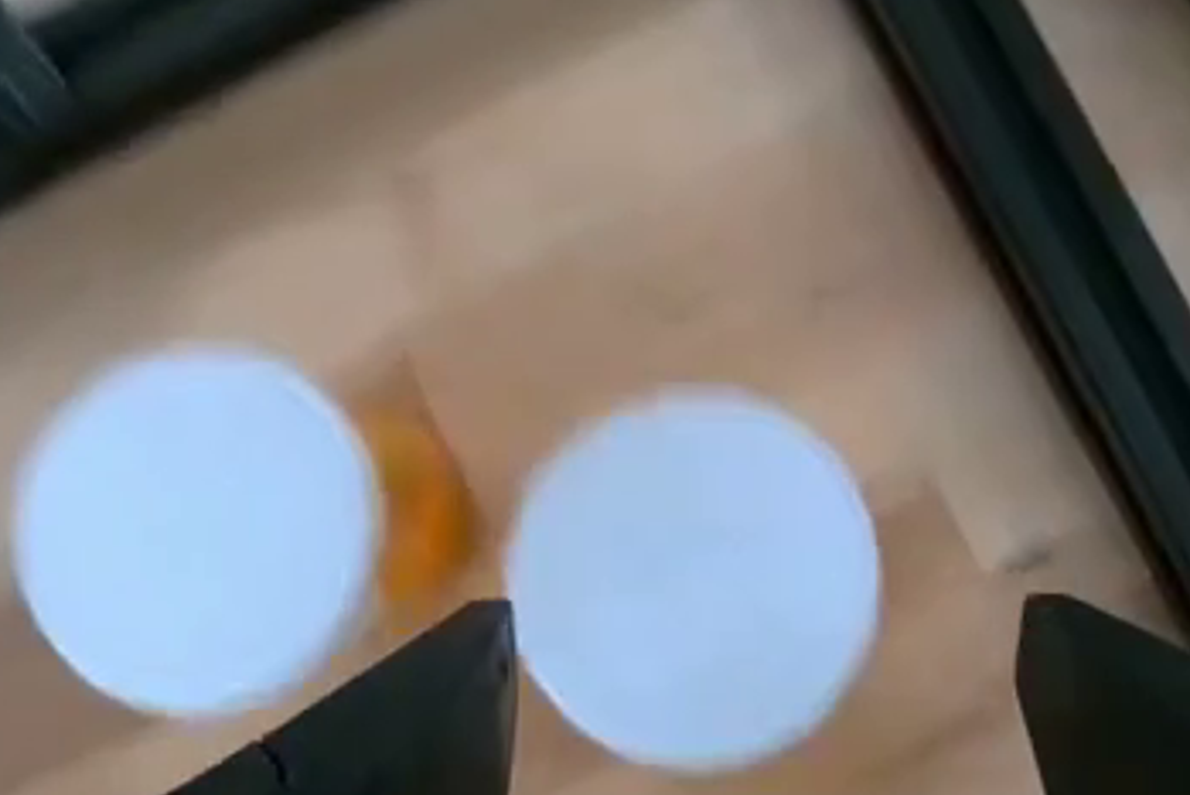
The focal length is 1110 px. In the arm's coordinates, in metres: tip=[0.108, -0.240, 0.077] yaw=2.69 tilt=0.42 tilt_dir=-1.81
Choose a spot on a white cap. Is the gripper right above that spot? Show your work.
White cap: at (199, 486)
Where the gripper would land: (787, 622)
Error right in the picture ≈ -0.073 m
Error up in the picture ≈ 0.016 m
Picture right, in the arm's axes = (cos(yaw), sin(yaw)) = (cos(2.69), sin(2.69)) = (-0.900, 0.436)
Picture up, in the arm's axes = (-sin(yaw), cos(yaw)) = (-0.436, -0.900)
Move = error right · picture right + error up · picture up = -0.073 · (-0.900, 0.436) + 0.016 · (-0.436, -0.900) = (0.059, -0.046) m
Goal = tip + move = (0.108, -0.240) + (0.059, -0.046) = (0.167, -0.286) m
Length of the move = √(0.059² + (-0.046)²) = 0.075 m
Lined up (within 0.02 m)? 0.075 ≥ 0.02, so no
